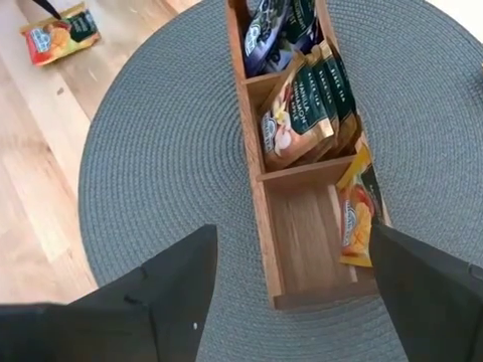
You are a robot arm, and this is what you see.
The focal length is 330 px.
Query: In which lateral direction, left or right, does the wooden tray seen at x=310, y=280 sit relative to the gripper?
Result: right
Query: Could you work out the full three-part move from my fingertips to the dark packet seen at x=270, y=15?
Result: The move is 0.8 cm to the left, 8.7 cm up and 16.7 cm forward.
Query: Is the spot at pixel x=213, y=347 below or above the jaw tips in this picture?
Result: In the picture, the spot at pixel x=213, y=347 is below the jaw tips.
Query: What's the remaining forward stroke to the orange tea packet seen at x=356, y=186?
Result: Something like 9.2 cm.
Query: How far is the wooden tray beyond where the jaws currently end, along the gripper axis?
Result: Around 9.4 cm to go.
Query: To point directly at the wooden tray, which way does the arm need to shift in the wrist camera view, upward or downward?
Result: Shift down, then it points at the wooden tray.
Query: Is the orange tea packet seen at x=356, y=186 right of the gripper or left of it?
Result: Right, as far as I can tell.
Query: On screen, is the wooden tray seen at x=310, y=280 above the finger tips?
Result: No.
